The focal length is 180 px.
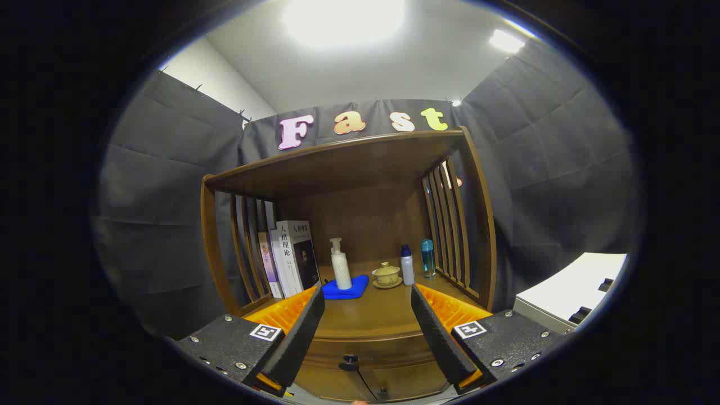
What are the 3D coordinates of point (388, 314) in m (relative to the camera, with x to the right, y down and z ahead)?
(0.051, 0.258, 0.333)

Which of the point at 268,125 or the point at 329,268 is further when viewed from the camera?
the point at 268,125

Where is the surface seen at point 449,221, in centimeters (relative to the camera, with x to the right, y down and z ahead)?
(20.4, 3.1, 40.7)

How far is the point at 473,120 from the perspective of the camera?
3.467 feet

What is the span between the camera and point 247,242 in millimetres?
416

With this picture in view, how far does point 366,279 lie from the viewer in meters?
0.551

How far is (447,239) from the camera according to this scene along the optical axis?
1.456ft

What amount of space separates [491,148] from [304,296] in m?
1.326

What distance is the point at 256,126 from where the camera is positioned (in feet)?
3.706

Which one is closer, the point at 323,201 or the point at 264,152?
the point at 323,201

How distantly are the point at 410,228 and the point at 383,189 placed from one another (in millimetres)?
178

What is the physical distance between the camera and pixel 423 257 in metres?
0.514

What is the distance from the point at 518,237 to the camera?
76.3cm

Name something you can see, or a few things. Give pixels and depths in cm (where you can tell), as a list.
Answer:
- white pump bottle (340, 264): 49.9 cm
- white table (568, 292)
- small dark knob (350, 360)
- blue cloth (352, 293): 44.8 cm
- brown wooden cabinet (349, 174): 45.3 cm
- saucer (388, 286): 47.5 cm

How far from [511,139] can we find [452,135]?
967 mm

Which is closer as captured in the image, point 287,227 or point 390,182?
point 287,227

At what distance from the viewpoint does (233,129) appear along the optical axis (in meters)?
1.018

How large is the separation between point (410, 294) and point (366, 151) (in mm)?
402
